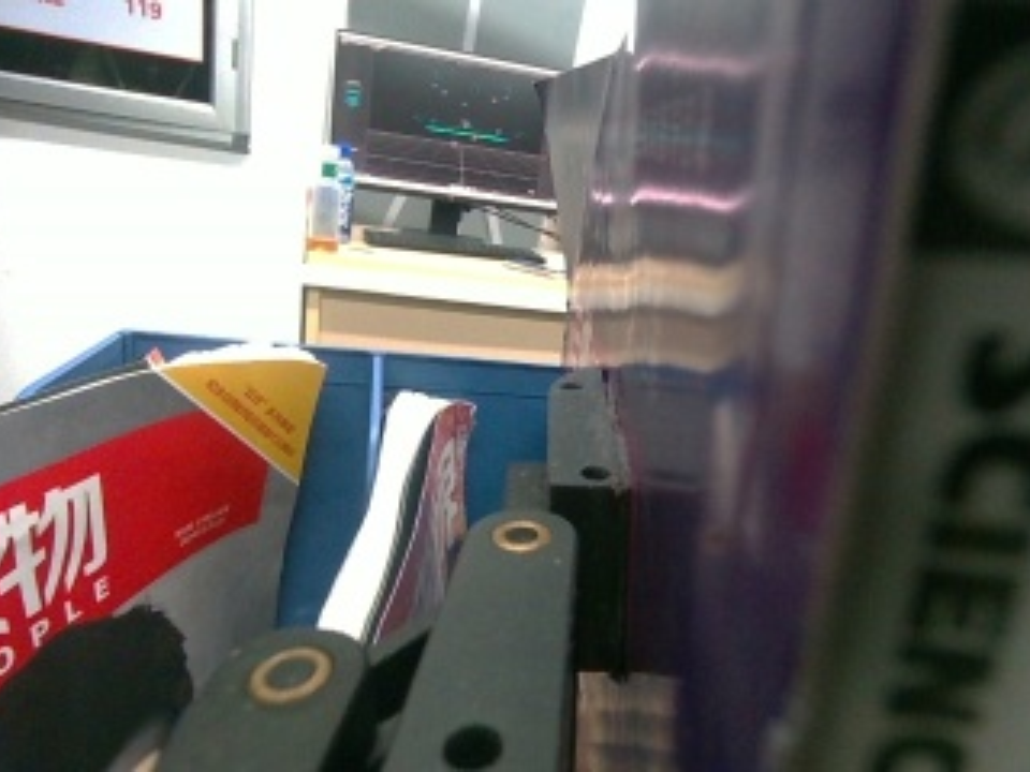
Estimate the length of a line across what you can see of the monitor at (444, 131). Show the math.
True size ≈ 34.8 cm
Edge pixels: (431, 199), (459, 54)
Apparent size = sqrt((459 - 431)^2 + (199 - 54)^2) = 148 px
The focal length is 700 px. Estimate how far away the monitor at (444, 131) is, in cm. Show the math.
Depth = focal length * true size / apparent size = 700 * 34.8 / 148 = 164.6 cm
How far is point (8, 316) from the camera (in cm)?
122.3
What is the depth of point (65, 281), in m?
1.230
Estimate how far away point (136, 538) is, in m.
0.190
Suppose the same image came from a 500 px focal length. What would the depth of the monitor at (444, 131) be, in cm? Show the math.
Depth = focal length * true size / apparent size = 500 * 34.8 / 148 = 117.6 cm
